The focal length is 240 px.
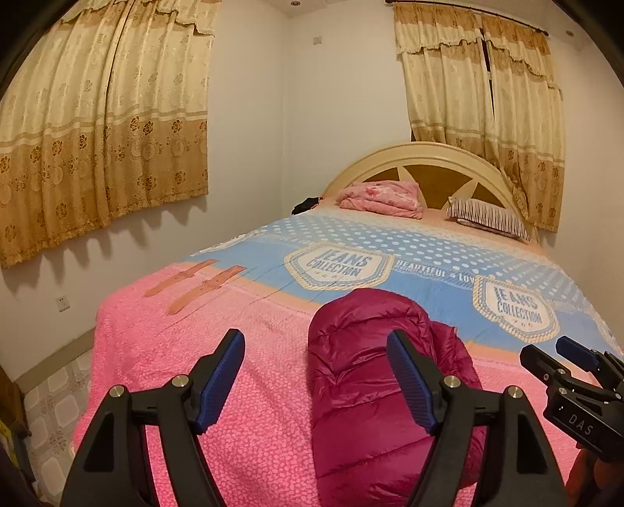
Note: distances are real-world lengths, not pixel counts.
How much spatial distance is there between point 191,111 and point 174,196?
563mm

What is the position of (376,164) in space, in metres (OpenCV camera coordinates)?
(0.493, -0.819, 1.711)

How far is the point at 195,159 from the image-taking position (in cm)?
127.6

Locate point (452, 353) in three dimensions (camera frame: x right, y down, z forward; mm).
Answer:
(197, 118, 285)

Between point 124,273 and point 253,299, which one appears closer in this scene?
point 253,299

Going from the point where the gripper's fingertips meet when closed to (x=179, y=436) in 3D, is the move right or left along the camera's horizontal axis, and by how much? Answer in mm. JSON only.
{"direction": "left", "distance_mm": 36}

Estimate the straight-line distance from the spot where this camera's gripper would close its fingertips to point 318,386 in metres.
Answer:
0.17

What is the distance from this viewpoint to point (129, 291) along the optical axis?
50.1 cm

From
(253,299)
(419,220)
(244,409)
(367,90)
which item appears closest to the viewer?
(244,409)

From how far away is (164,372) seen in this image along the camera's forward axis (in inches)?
11.73

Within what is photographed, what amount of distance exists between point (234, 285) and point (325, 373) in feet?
1.19

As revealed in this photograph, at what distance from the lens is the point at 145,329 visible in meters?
0.38

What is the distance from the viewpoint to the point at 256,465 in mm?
190

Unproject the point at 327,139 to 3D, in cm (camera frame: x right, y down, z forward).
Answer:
(11.7, -110.8, 184.9)

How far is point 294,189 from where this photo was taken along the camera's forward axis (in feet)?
7.09

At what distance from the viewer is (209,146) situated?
4.515ft

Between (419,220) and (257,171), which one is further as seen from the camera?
(257,171)

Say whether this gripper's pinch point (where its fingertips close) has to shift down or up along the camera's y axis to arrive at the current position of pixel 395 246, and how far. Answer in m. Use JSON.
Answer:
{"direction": "up", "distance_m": 0.119}

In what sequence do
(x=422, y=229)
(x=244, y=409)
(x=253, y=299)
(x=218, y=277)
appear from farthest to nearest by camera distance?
(x=422, y=229)
(x=218, y=277)
(x=253, y=299)
(x=244, y=409)

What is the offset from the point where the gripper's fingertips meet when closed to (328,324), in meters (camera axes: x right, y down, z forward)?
(0.021, 0.042, 0.202)

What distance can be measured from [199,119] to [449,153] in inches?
68.38

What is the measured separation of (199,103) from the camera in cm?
113.7

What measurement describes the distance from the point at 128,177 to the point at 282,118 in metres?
1.51

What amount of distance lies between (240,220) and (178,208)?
1.948 ft

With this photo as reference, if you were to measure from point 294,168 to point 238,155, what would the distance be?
1.969 ft

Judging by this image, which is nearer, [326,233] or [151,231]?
[326,233]

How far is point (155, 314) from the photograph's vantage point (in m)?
0.43
